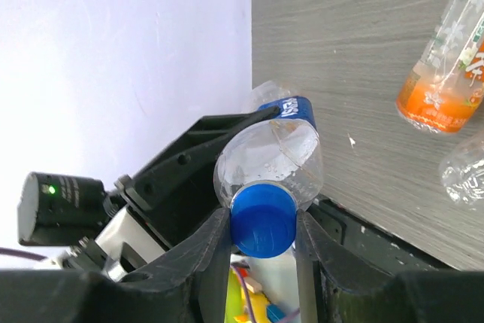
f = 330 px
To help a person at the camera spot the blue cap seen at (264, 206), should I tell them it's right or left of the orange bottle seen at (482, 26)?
left
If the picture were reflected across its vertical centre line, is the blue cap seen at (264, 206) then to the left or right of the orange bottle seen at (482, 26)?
right
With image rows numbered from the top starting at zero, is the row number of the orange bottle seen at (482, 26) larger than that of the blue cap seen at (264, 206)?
no
